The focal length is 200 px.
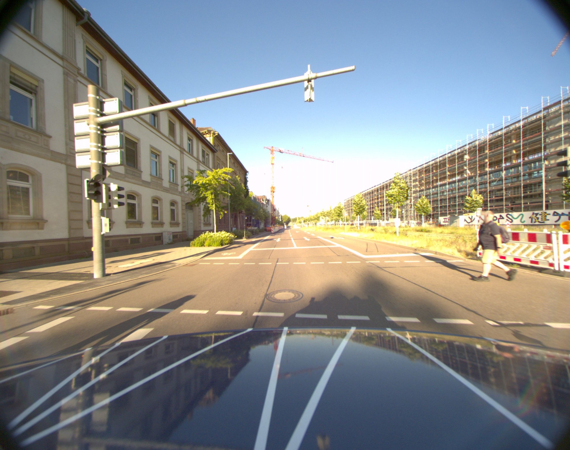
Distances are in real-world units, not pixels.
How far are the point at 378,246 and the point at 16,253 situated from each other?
55.5 ft

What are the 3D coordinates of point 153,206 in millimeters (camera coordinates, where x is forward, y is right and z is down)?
(15688, -10413, -1607)

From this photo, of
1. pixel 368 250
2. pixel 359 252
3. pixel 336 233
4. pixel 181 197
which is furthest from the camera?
pixel 336 233

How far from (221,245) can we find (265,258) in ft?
22.1

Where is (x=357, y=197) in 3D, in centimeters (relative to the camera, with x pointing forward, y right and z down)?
(2738, 969, -403)

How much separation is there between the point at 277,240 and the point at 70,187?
1455 centimetres

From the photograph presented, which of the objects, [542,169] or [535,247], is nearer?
[535,247]

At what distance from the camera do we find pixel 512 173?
40.4m

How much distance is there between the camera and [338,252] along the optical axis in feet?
36.2

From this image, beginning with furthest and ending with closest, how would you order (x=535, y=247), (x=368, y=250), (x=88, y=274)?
(x=368, y=250) → (x=88, y=274) → (x=535, y=247)

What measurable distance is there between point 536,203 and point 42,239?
198 feet

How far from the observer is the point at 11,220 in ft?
24.8

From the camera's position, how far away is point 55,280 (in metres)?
6.55

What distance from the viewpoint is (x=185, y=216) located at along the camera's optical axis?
20.2 m

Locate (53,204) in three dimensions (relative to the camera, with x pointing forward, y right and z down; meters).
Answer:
(8.76, -10.17, -1.00)

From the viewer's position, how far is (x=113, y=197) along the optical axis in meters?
6.73

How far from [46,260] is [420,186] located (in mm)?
85090

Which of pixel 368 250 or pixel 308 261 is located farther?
pixel 368 250

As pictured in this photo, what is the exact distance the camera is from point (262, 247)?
1492 cm

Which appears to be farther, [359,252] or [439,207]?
[439,207]

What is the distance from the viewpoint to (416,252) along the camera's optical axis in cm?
992

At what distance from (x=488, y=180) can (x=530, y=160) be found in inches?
304

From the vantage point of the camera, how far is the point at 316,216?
66.9 m
